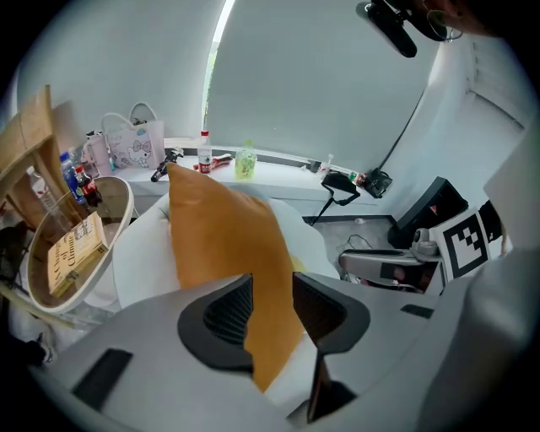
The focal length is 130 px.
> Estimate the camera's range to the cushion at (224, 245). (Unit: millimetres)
218 millimetres
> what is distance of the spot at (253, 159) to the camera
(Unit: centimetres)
59.9 centimetres
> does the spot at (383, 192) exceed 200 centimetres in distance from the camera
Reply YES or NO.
NO
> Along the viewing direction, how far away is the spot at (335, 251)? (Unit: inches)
39.2 inches
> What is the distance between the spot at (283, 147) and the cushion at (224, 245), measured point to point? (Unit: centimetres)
75.3 centimetres
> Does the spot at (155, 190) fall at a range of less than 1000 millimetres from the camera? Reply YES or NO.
YES
